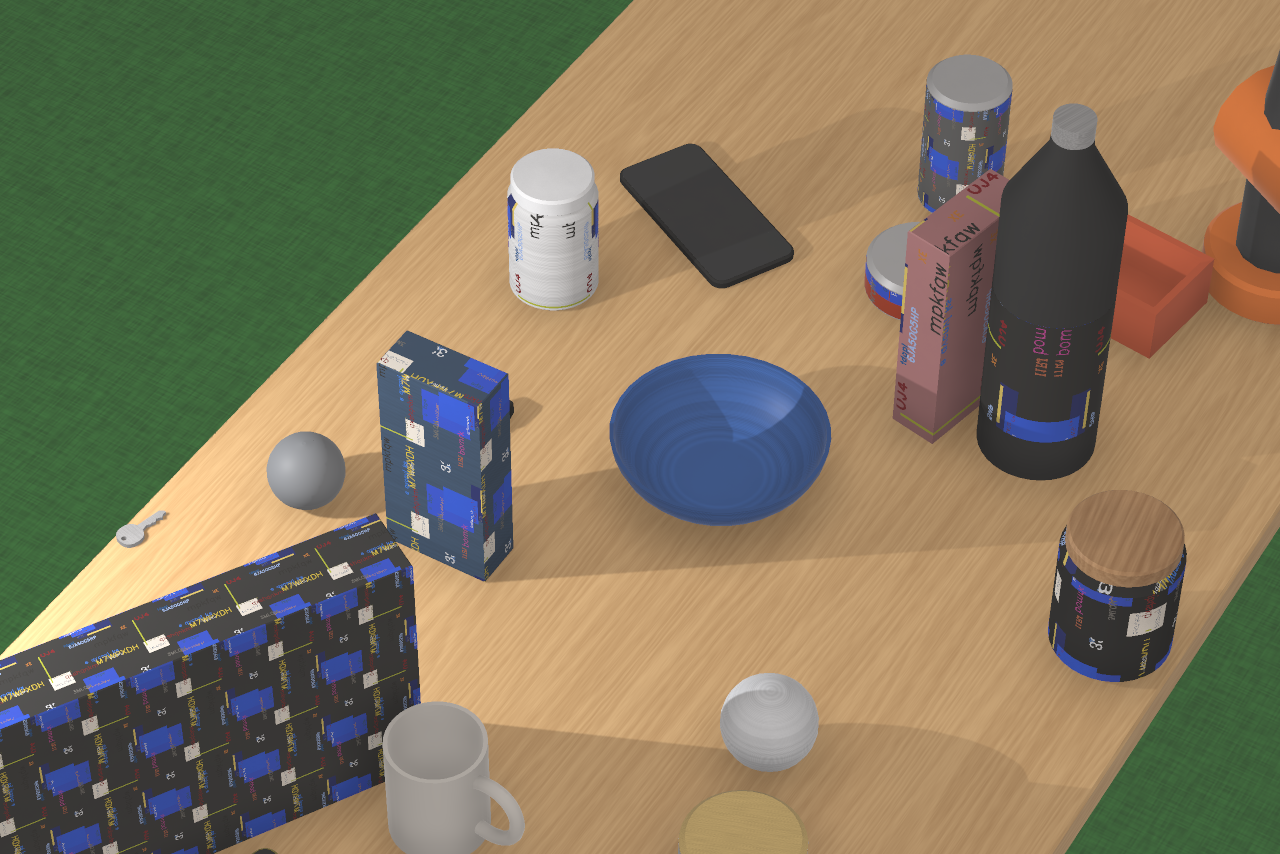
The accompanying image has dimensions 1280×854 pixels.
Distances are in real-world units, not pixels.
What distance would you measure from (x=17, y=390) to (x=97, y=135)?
0.41 metres

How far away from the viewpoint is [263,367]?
3.81 metres

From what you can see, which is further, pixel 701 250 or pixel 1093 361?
pixel 701 250

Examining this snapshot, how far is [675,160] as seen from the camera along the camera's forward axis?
284.6 cm

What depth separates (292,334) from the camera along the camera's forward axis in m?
3.85

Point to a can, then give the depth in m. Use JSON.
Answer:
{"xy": [962, 126], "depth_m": 2.734}

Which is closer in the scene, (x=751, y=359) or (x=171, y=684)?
(x=171, y=684)

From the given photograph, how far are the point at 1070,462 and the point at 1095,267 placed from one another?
19.5 cm

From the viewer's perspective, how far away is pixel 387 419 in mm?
2478

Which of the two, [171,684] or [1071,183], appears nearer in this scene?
[171,684]

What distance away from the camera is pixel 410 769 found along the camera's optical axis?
239.1 centimetres

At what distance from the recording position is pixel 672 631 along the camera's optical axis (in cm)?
251.1

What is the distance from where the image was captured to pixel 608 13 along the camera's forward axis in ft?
13.87

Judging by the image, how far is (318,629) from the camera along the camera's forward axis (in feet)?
7.46

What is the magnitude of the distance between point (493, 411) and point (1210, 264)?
24.02 inches

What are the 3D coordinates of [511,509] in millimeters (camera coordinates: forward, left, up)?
(2533, 91, -58)

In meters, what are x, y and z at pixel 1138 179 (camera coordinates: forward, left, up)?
(2.846, -0.397, 0.197)

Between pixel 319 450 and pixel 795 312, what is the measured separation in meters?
0.41
